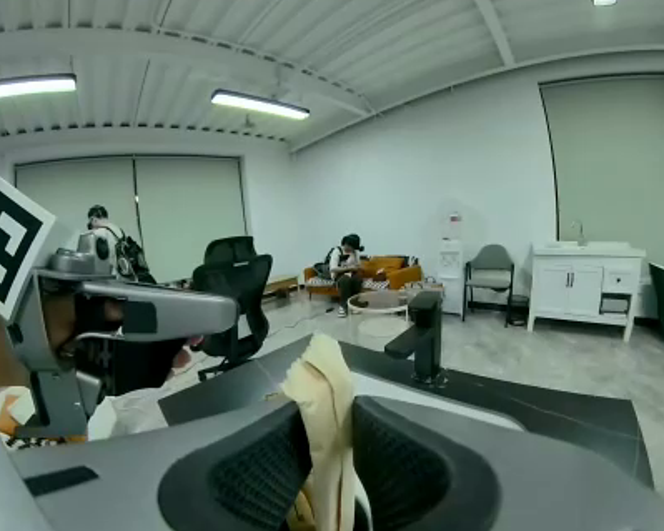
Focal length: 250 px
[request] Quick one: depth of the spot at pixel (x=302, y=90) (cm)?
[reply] 263.3 cm.
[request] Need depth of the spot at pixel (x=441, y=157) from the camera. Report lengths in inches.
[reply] 120.1 in.
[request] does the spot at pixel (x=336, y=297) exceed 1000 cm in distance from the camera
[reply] No.
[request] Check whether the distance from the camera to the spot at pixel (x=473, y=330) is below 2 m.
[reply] No.
